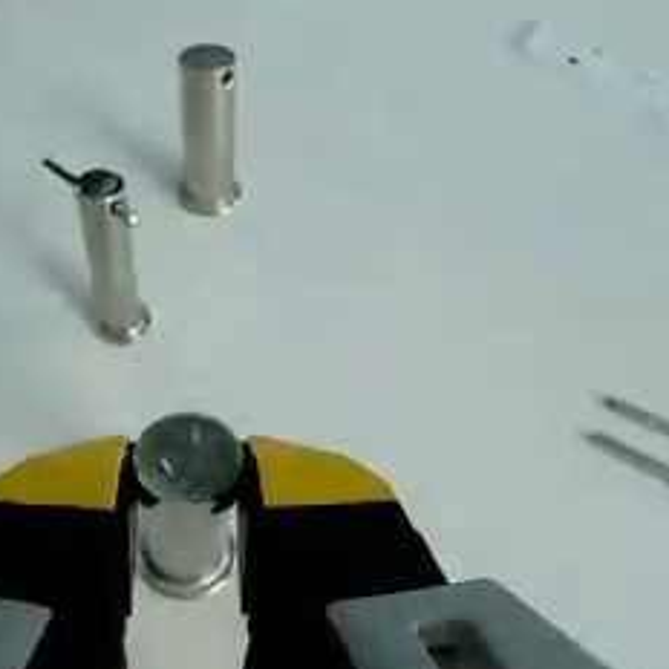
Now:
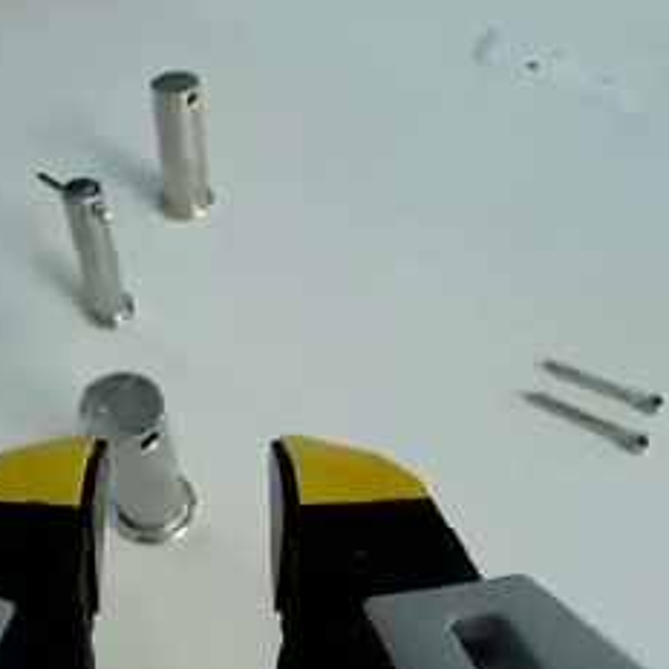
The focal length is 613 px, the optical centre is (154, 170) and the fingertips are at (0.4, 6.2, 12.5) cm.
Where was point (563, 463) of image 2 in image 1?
[618, 508]
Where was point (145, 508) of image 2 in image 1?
[178, 559]
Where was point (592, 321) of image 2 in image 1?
[634, 346]
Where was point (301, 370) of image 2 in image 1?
[334, 386]
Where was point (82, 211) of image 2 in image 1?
[99, 210]
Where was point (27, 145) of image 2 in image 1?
[32, 121]
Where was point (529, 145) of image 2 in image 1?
[573, 148]
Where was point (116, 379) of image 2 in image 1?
[179, 423]
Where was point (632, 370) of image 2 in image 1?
out of view
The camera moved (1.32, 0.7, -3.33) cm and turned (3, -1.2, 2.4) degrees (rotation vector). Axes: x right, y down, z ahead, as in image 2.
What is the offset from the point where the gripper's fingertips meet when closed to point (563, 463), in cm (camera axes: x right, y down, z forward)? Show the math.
Same point in image 1: (618, 508)
Lens distortion: too large to triangulate
Estimated depth ≈ 15.1 cm
Right of the camera ≈ 13.4 cm
Down from the camera ≈ 9.7 cm
Offset = (right, down, depth) - fingertips = (13.4, 9.7, 15.1) - (0.4, 6.2, 12.5) = (13.0, 3.5, 2.6) cm
Would the fingertips close on that exact spot? no
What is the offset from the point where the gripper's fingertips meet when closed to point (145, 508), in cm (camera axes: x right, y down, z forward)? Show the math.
Same point in image 1: (178, 559)
Lens distortion: too large to triangulate
Estimated depth ≈ 14.7 cm
Right of the camera ≈ -0.3 cm
Down from the camera ≈ 9.1 cm
Offset = (right, down, depth) - fingertips = (-0.3, 9.1, 14.7) - (0.4, 6.2, 12.5) = (-0.7, 2.9, 2.2) cm
Would the fingertips close on that exact spot? no
